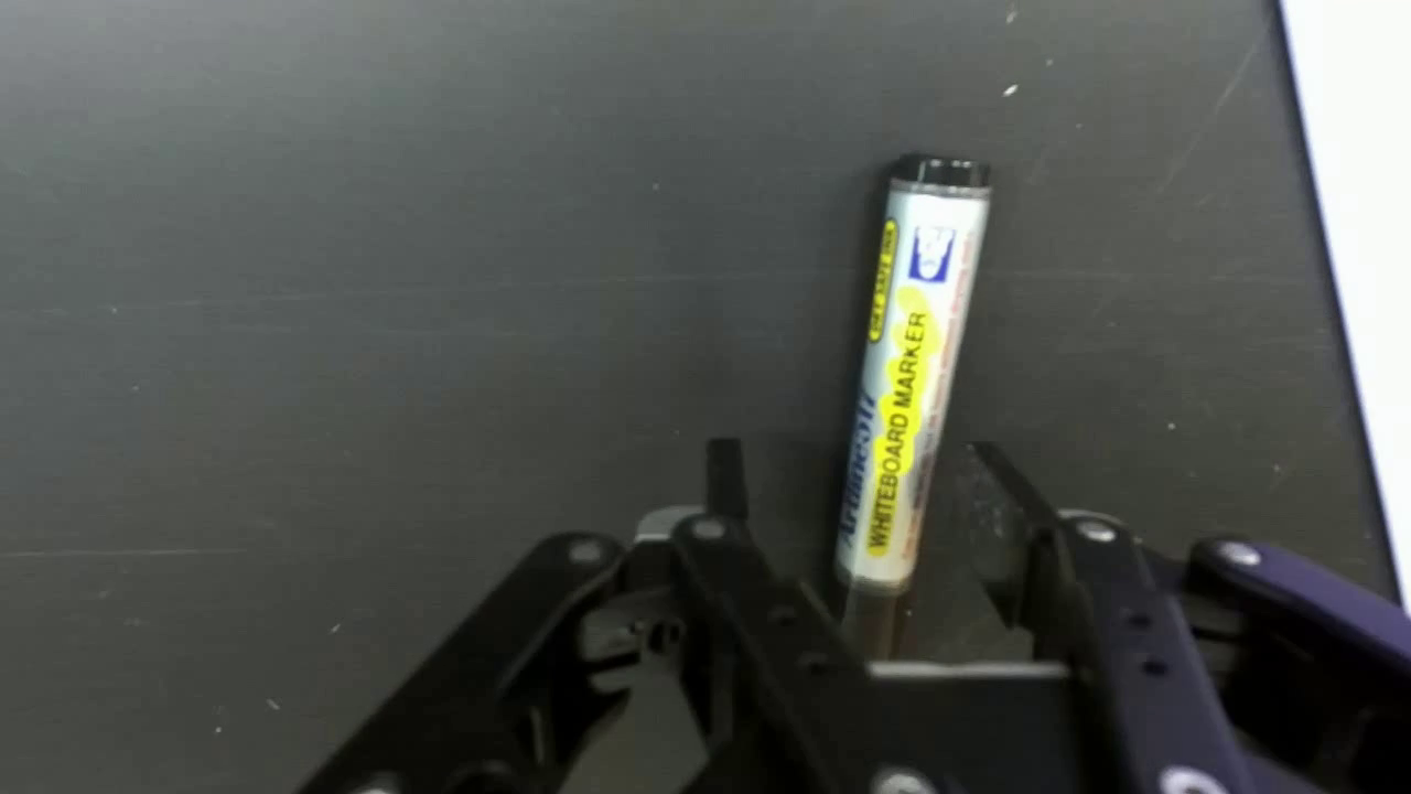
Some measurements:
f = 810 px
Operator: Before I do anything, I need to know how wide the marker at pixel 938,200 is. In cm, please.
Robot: About 1.8 cm.
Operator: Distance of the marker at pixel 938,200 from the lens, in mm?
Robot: About 147 mm.
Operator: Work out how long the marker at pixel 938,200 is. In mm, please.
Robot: About 92 mm.
